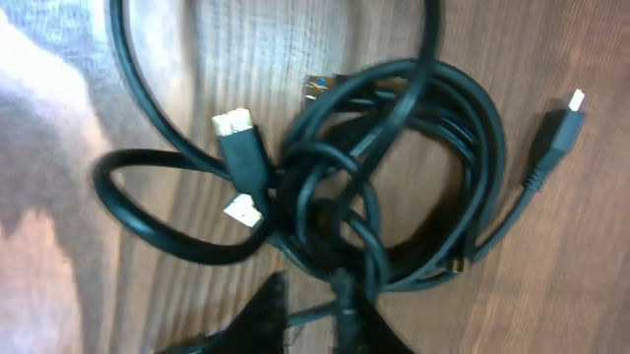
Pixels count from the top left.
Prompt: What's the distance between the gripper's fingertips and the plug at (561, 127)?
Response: Approx. 157 mm

